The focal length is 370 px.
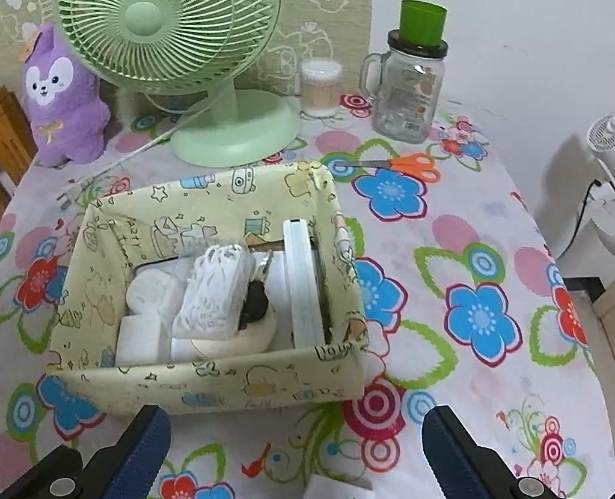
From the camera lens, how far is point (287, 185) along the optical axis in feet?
0.935

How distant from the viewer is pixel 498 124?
0.610 meters

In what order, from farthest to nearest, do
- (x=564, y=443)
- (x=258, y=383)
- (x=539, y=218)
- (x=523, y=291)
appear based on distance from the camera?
(x=539, y=218), (x=523, y=291), (x=564, y=443), (x=258, y=383)

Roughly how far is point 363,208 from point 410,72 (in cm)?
17.9

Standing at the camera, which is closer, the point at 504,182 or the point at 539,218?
the point at 504,182

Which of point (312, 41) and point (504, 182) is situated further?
point (312, 41)

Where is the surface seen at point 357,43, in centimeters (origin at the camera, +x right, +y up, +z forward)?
(7.5, 31.2, 49.1)

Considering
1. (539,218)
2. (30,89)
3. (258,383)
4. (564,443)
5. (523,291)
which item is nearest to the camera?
(258,383)

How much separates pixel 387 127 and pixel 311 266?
0.270 meters

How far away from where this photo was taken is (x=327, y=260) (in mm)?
260

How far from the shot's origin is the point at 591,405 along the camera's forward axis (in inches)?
9.85

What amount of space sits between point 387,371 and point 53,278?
0.357m

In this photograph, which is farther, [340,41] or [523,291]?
[340,41]

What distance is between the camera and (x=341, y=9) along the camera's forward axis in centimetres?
44.7

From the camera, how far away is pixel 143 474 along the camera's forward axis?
3.13 inches

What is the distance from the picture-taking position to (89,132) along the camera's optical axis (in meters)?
0.438

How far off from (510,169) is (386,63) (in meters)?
0.446

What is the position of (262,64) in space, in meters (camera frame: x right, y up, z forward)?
(-0.064, 0.284, 0.510)

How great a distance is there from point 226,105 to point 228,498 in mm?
428

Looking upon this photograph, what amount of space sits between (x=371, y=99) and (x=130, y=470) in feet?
1.589

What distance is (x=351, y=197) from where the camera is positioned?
400 millimetres

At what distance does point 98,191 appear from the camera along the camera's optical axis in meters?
0.423

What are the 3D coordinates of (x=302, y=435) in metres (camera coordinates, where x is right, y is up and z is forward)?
(-0.003, -0.136, 0.247)
